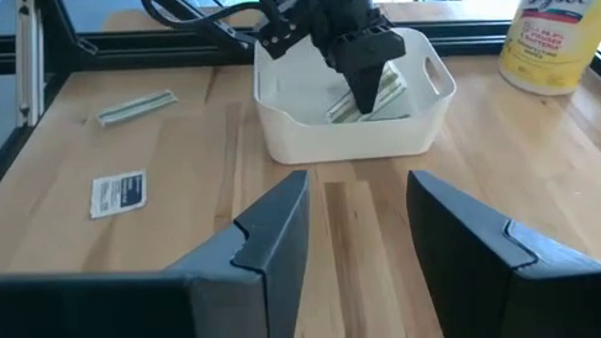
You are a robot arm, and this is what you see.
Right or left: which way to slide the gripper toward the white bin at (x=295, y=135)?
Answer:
Left
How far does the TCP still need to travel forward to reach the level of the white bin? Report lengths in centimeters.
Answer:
25.3 centimetres
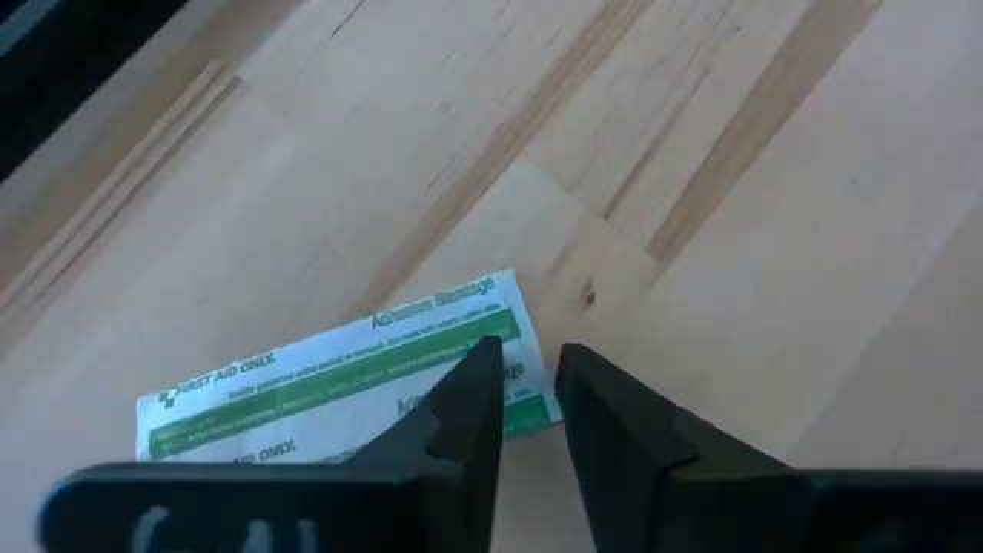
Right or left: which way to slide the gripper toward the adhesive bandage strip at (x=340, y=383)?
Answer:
Left
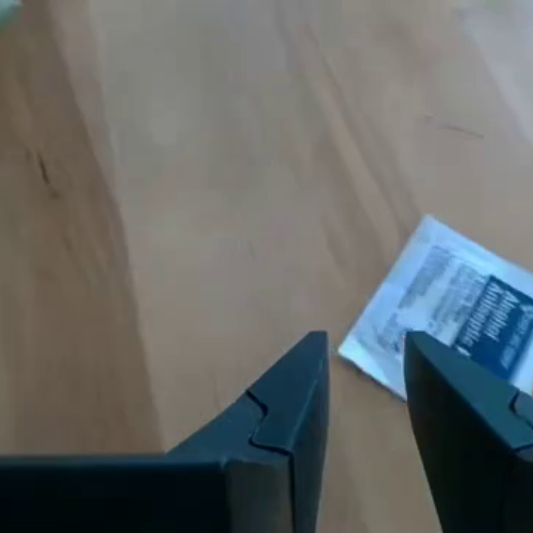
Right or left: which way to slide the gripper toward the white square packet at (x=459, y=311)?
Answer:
Right
